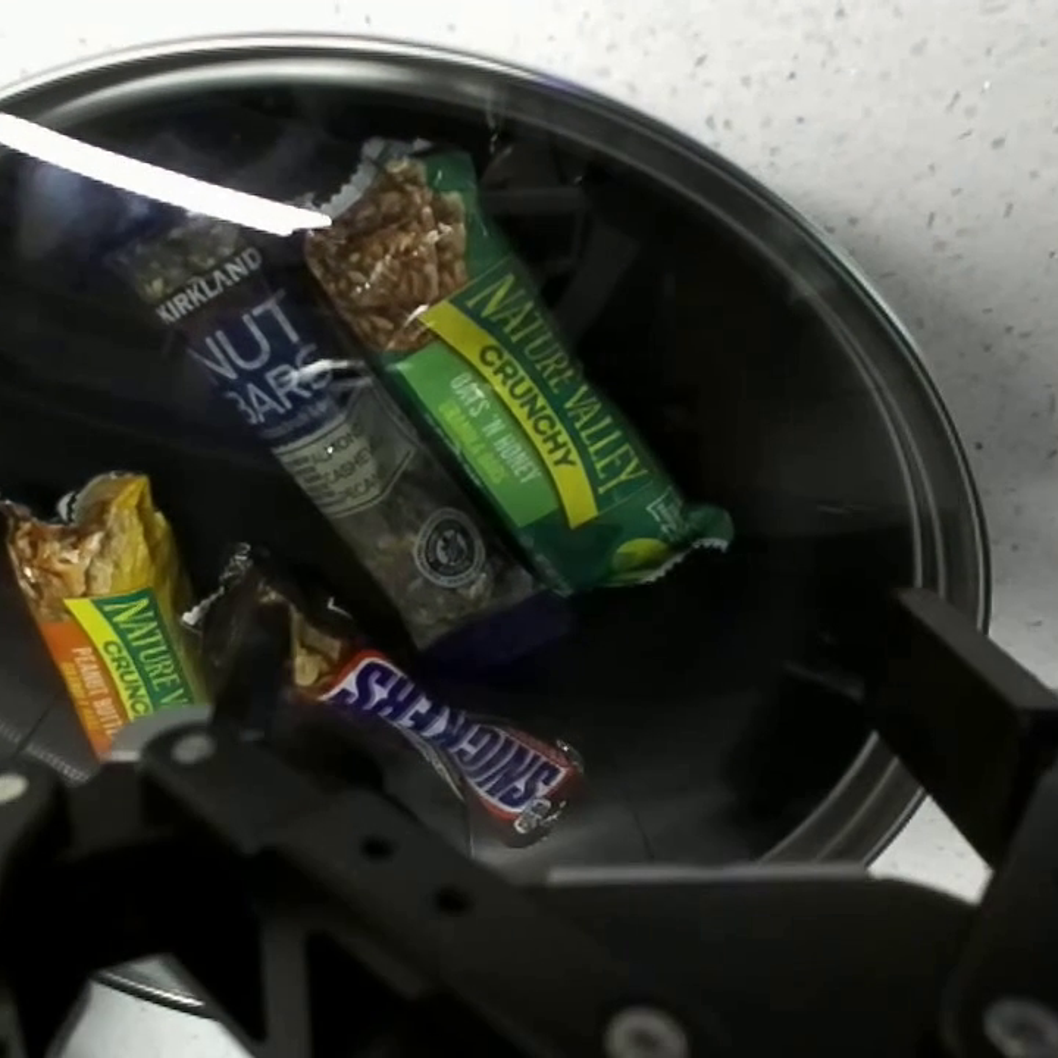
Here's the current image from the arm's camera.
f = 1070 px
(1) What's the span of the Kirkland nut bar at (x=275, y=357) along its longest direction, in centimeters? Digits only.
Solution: 12.5
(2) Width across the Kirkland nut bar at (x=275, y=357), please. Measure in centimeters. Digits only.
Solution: 3.0
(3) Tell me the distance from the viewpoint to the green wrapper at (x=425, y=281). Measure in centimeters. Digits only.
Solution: 23.7
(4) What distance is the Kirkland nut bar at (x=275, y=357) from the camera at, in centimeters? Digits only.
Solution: 25.0
